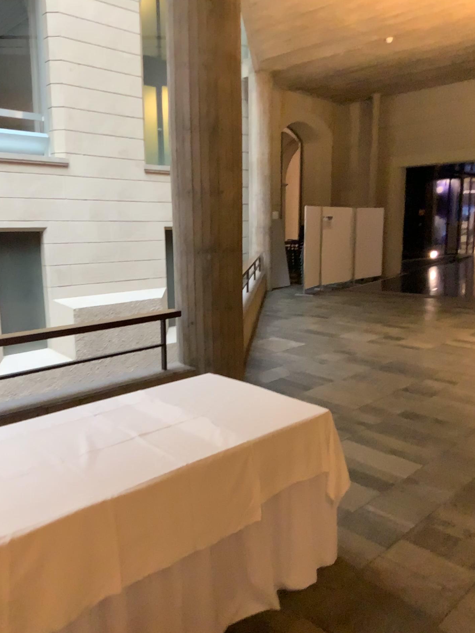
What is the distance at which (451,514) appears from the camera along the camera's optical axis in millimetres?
2907

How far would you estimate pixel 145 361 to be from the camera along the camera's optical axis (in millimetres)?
3887

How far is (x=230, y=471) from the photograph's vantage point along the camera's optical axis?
200 centimetres

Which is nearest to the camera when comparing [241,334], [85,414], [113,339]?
[85,414]

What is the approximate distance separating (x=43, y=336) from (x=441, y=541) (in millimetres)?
2481

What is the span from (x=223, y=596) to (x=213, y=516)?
358mm

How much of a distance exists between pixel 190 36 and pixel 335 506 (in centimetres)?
317

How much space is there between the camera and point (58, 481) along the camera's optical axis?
177cm

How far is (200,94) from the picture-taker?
3693 mm

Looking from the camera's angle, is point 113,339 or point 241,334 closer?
point 113,339

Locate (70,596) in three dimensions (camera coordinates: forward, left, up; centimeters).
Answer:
(156, 49, -82)

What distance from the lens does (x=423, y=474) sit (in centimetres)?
338

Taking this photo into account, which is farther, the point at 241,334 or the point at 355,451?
the point at 241,334

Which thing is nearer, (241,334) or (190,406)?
(190,406)

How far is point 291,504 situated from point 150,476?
0.73 metres

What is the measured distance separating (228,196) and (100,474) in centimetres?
246

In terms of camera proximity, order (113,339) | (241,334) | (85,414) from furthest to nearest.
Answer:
(241,334)
(113,339)
(85,414)

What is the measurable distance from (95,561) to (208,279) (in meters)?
2.51

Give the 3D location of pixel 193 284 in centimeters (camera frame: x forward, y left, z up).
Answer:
(393, 33, 24)

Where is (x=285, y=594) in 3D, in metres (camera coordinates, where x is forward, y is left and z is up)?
(2.31, -0.21, -1.20)

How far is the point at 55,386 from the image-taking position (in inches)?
134

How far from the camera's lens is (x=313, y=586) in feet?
7.77

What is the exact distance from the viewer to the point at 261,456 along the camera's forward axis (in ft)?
6.94
